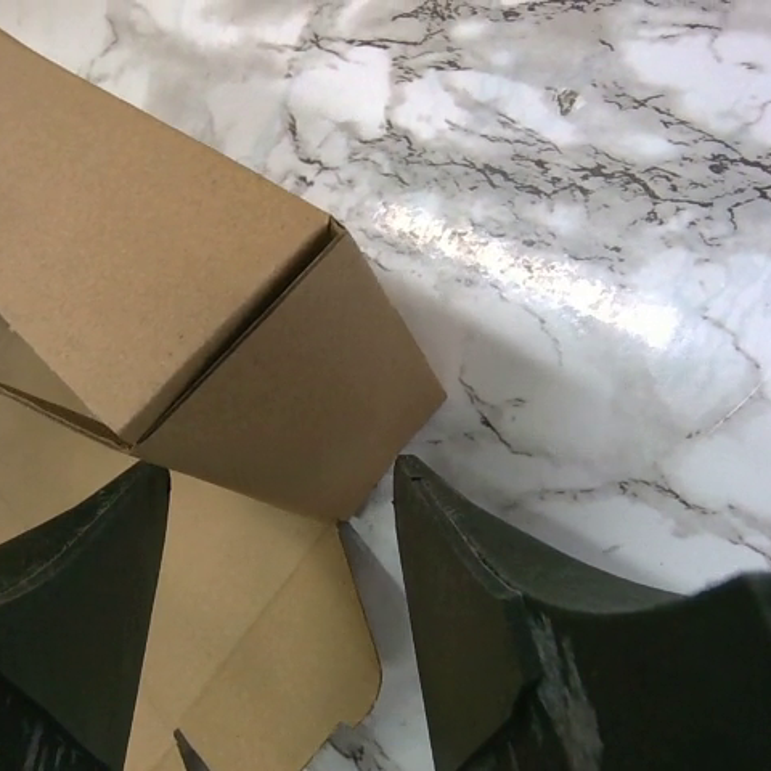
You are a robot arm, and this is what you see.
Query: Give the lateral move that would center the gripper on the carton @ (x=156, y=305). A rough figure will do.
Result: left 18 mm
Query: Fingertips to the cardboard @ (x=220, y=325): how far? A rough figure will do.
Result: 59 mm
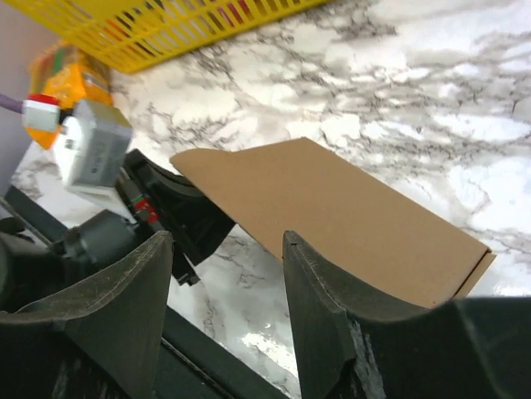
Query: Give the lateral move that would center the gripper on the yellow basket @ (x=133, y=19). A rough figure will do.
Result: left 131 mm
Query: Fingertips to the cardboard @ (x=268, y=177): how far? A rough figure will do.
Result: 134 mm
